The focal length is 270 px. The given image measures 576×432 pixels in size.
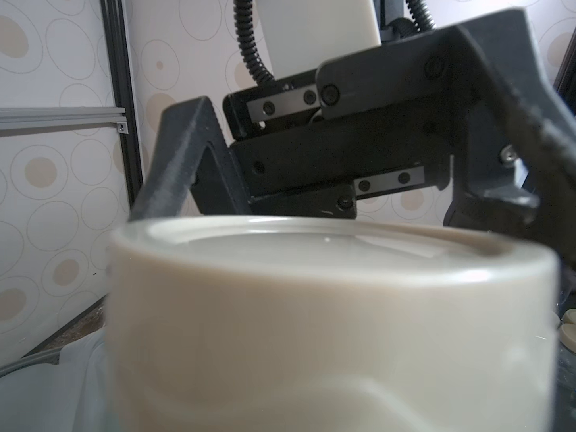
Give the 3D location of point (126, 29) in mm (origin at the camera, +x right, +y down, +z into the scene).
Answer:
(-389, -428, 709)

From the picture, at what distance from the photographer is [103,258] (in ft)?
2.567

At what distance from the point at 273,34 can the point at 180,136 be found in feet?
0.208

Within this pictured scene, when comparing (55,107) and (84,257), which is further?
(84,257)

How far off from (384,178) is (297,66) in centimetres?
6.3

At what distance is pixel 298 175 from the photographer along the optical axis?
5.12 inches

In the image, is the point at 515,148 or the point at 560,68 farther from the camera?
the point at 560,68

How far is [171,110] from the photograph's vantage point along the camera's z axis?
11.1 cm

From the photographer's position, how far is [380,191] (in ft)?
0.426

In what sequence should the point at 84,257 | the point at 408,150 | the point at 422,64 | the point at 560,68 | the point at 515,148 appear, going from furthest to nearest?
the point at 84,257, the point at 560,68, the point at 408,150, the point at 422,64, the point at 515,148

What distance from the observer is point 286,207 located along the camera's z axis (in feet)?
0.436

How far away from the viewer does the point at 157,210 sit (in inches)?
2.98

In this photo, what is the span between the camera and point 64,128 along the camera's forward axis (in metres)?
0.644

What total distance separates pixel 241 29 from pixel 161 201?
0.096m

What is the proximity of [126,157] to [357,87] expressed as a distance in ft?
2.743

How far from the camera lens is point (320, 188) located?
12.7 cm

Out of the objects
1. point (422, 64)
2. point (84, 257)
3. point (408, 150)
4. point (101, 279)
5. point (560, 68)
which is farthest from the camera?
point (101, 279)

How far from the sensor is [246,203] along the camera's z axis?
133 mm

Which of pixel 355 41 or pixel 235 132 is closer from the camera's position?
pixel 355 41

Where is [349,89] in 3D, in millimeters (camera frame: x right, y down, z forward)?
(25, -47, 104)

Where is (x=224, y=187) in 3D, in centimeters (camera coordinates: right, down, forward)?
(-2.6, -1.1, 11.5)

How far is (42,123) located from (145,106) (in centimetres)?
23.6

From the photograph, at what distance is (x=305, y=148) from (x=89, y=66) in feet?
2.538
